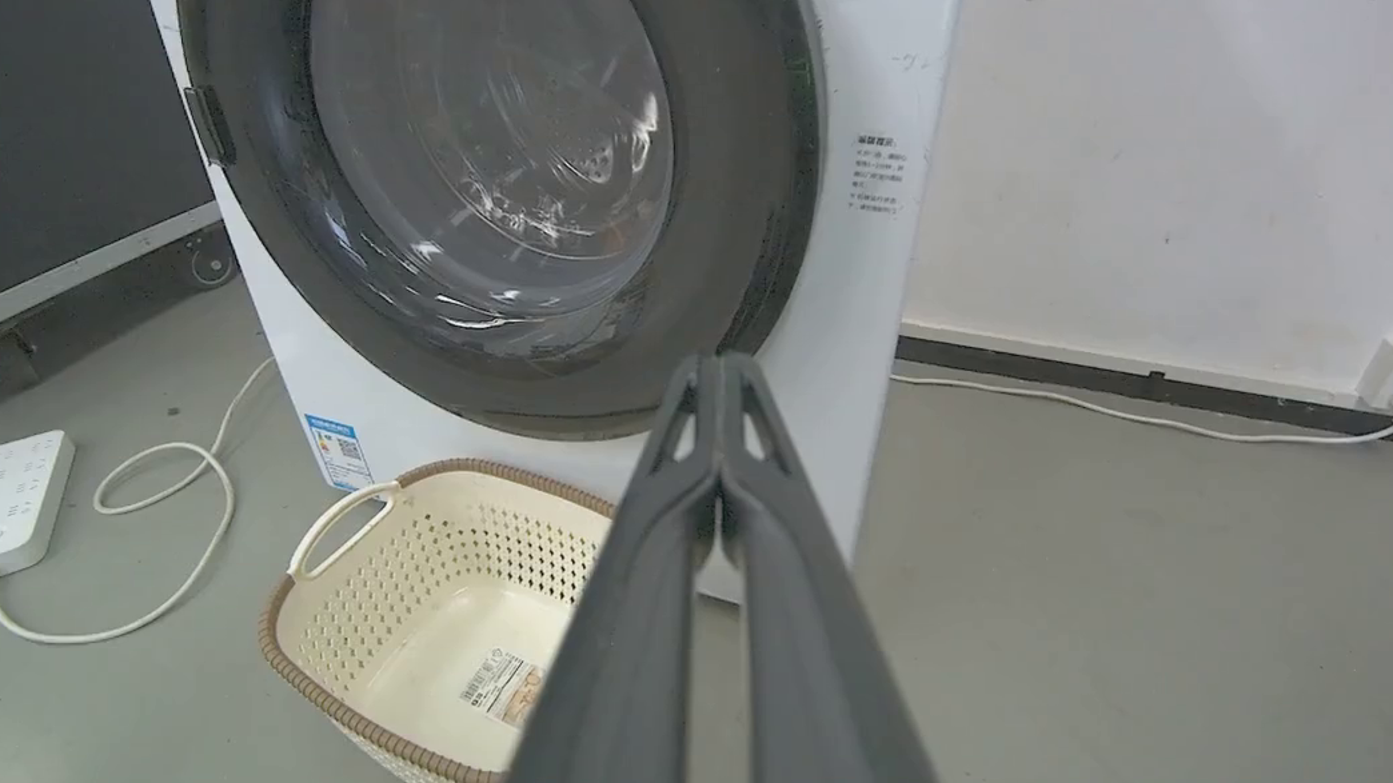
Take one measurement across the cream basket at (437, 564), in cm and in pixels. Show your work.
Actual size ≈ 25.9 cm
Opposite edges: (360, 747), (482, 461)
Size in the image = √((482 − 360)² + (747 − 461)²) = 311 px
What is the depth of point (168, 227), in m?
1.12
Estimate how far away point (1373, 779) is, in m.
0.52
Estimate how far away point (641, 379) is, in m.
0.47
